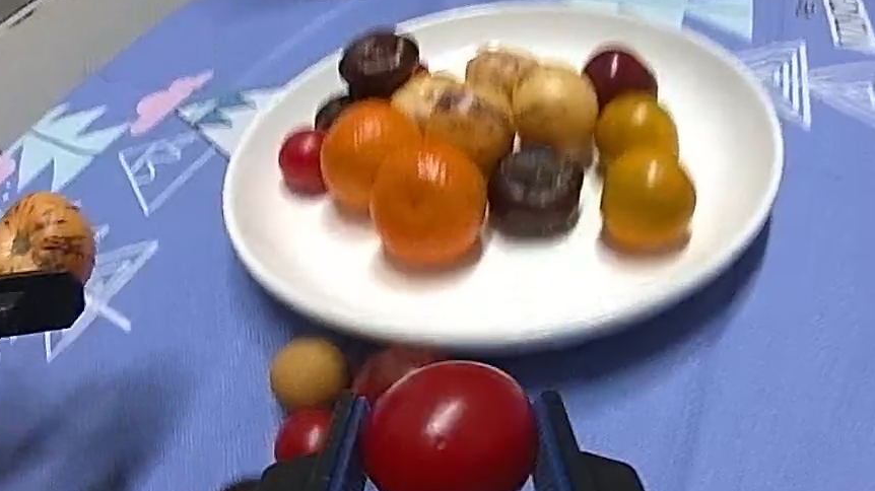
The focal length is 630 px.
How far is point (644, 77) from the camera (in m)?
0.282
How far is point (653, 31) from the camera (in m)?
0.326
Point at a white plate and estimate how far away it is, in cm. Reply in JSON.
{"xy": [526, 291], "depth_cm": 24.0}
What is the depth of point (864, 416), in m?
0.177
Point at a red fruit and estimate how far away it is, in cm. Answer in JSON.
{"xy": [447, 447], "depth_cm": 10.3}
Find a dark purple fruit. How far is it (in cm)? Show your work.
Pixel: (385, 58)
Endpoints: (343, 80), (417, 47)
Apparent span = sqrt((417 - 343)**2 + (80 - 47)**2) = 81 px
Actual span ~ 4.2 cm
Depth = focal length * actual span / apparent span = 630 * 4.2 / 81 = 32.7 cm
